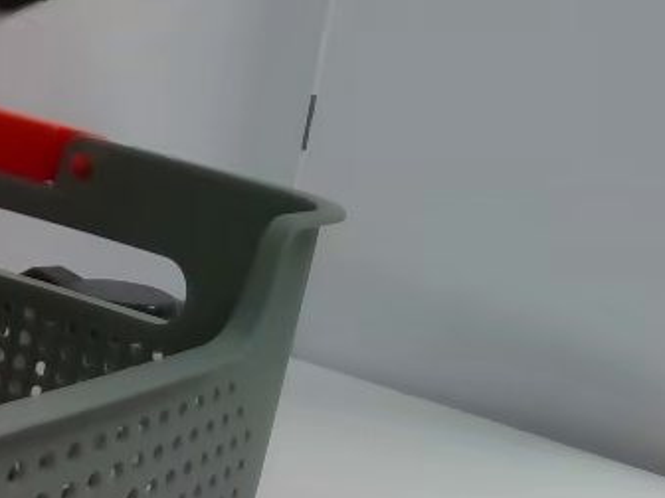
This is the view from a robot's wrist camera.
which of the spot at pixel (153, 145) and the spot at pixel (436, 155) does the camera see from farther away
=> spot at pixel (436, 155)
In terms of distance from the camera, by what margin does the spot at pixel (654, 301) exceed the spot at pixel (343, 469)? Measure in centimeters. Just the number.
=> 13.4
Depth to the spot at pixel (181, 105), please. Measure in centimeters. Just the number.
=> 77.1
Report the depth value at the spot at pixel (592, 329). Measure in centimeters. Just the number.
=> 86.0
